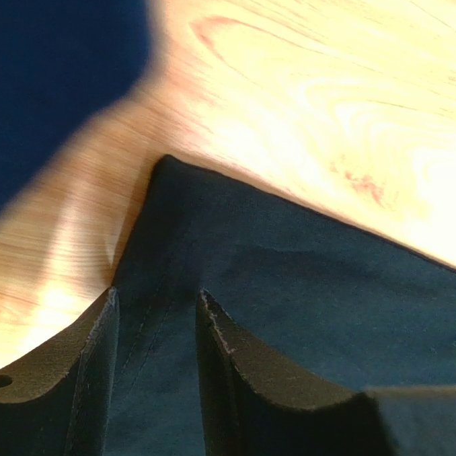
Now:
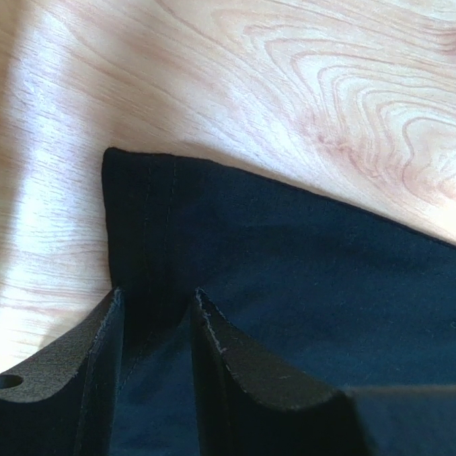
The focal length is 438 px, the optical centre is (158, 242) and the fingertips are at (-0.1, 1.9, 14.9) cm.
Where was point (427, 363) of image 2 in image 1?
[430, 378]
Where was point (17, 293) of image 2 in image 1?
[50, 313]
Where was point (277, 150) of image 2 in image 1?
[309, 185]
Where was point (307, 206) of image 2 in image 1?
[336, 234]
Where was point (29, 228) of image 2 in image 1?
[68, 253]
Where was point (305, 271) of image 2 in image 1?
[326, 294]
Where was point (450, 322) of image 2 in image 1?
[453, 341]
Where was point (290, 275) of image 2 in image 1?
[311, 297]
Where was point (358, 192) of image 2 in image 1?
[380, 223]
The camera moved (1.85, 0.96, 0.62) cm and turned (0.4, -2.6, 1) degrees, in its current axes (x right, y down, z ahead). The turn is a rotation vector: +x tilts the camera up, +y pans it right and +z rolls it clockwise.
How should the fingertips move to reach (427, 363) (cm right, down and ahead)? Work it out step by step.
Match in image 1: (430, 378)
Lens distortion: small
With the camera's turn undone = (430, 378) rotated by (-0.4, 2.6, -1) degrees = (461, 380)
Parallax in x = 461 - 427 = 34 px
Pixels from centre = 461 - 158 = 303 px
Depth = (focal length * move right - pixels from centre * move ahead) / parallax = (438 * 1.85 - 303 * 0.62) / 34 = (810.3 - 187.86) / 34 = 622.44 / 34 = 18.3 cm
Right of the camera ~ 11.4 cm
Down from the camera ~ 5.1 cm
From the fingertips = (right, down, depth) - fingertips = (11.4, 5.1, 18.3) - (-0.1, 1.9, 14.9) = (11.5, 3.2, 3.4) cm
If I closed now, would that point be between the fingertips? no
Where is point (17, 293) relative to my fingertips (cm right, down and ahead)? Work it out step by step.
Match in image 1: (50, 313)
Lens distortion: small
With the camera's turn undone = (50, 313) rotated by (-0.4, 2.6, -1) degrees = (72, 317)
Parallax in x = 72 - 17 = 55 px
Pixels from centre = 72 - 158 = -86 px
Depth = (focal length * move right - pixels from centre * move ahead) / parallax = (438 * 1.85 - (-86) * 0.62) / 55 = (810.3 - (-53.32)) / 55 = 863.62 / 55 = 15.7 cm
Right of the camera = (x - centre x) * depth / focal length = (17 - 158) * 15.7 / 438 = -5.1 cm
Down from the camera = (y - centre y) * depth / focal length = (293 - 242) * 15.7 / 438 = 1.8 cm
From the fingertips = (right, down, depth) - fingertips = (-5.1, 1.8, 15.7) - (-0.1, 1.9, 14.9) = (-5.0, -0.1, 0.8) cm
If I closed now, would that point be between the fingertips? no
